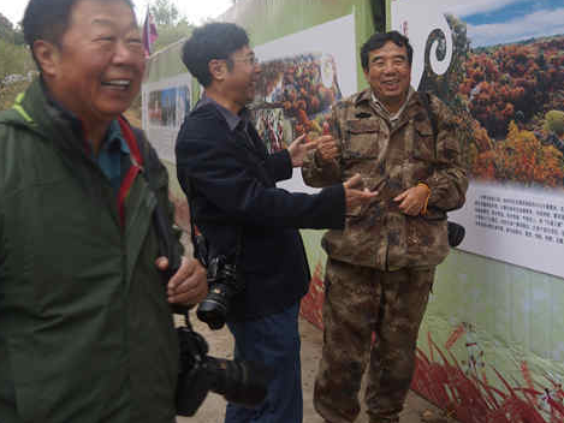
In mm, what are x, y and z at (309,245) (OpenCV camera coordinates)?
(251, 305, 6058)

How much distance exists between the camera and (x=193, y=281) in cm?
171

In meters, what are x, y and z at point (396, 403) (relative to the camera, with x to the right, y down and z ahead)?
(0.60, 1.00, 3.51)

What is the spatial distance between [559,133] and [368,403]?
171cm

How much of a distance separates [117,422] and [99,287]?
0.98ft

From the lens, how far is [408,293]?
132 inches

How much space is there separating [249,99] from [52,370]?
5.10 ft

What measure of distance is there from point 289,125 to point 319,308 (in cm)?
165

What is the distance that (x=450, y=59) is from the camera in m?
3.68

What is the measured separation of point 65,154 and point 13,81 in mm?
44532

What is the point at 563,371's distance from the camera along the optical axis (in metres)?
3.08

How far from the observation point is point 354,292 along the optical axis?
11.0 feet

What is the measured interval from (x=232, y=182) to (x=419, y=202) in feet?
3.31

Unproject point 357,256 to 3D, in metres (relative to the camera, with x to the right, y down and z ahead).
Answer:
(0.37, 0.22, 3.26)

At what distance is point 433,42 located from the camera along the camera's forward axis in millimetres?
3829

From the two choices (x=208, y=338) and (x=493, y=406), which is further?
(x=208, y=338)

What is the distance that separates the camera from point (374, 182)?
10.7ft

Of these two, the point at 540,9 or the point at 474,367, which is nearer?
the point at 540,9

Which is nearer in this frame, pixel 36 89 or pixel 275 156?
pixel 36 89

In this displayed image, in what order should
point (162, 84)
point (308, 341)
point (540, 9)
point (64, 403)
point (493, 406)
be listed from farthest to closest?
point (162, 84) → point (308, 341) → point (493, 406) → point (540, 9) → point (64, 403)

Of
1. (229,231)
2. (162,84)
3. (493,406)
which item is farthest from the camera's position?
(162,84)

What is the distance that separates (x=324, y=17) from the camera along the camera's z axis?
5201mm

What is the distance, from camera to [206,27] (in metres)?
2.71
